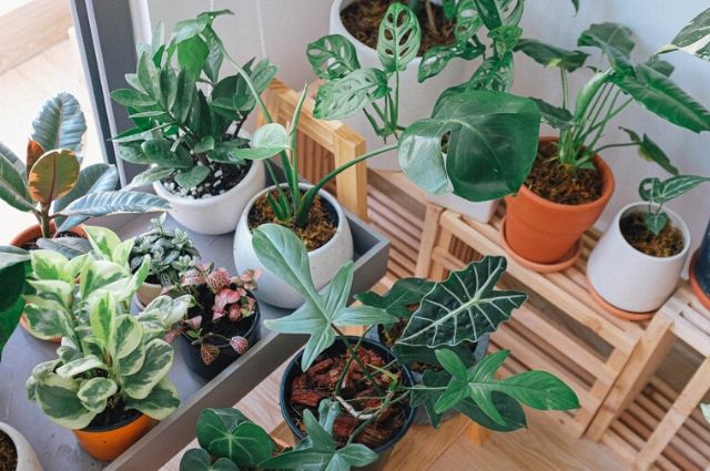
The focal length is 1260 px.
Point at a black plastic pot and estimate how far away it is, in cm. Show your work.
Position in the image: (223, 348)
Edges: (189, 366), (261, 328)
Apparent size = sqrt((261 - 189)^2 + (366 - 328)^2) = 81 px
Real size: about 9.6 cm
Depth = focal length * real size / apparent size = 1260 * 9.6 / 81 = 149.3 cm
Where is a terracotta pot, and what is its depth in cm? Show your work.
Position in the image: (551, 221)
Edges: (509, 246), (612, 183)
Apparent size = sqrt((612 - 509)^2 + (246 - 183)^2) = 121 px
Real size: about 16.4 cm
Depth = focal length * real size / apparent size = 1260 * 16.4 / 121 = 170.8 cm
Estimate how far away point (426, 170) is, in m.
1.273
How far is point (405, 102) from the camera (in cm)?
175.9
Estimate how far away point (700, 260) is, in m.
1.693
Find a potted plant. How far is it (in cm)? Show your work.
Position in the image: (383, 370)
Edges: (265, 324), (574, 392)
Apparent size = sqrt((574 - 265)^2 + (392 - 324)^2) = 316 px
Real size: about 36.0 cm
Depth = focal length * real size / apparent size = 1260 * 36.0 / 316 = 143.5 cm
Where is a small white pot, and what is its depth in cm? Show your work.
Position in the image: (316, 257)
Edges: (237, 269), (352, 244)
Apparent size = sqrt((352 - 237)^2 + (269 - 244)^2) = 118 px
Real size: about 14.5 cm
Depth = focal length * real size / apparent size = 1260 * 14.5 / 118 = 154.8 cm
